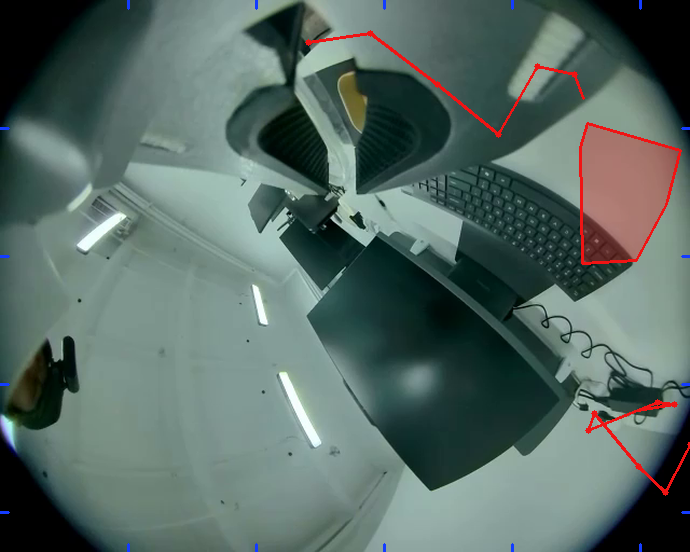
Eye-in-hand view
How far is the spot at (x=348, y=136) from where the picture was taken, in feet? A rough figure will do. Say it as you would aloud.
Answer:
One foot
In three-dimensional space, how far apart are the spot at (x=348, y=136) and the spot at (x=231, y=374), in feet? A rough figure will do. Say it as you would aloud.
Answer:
Ten feet
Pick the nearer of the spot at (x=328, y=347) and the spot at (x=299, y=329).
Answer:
The spot at (x=328, y=347)
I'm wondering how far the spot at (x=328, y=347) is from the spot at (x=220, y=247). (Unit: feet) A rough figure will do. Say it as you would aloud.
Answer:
Thirteen feet
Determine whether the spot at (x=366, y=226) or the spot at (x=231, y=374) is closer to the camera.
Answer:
The spot at (x=366, y=226)
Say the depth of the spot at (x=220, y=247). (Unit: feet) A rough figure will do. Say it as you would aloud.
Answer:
Ten feet
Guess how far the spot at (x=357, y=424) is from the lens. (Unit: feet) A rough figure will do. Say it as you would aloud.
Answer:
Seven feet
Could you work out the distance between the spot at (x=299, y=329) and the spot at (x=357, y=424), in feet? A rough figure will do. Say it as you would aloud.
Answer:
Seven feet
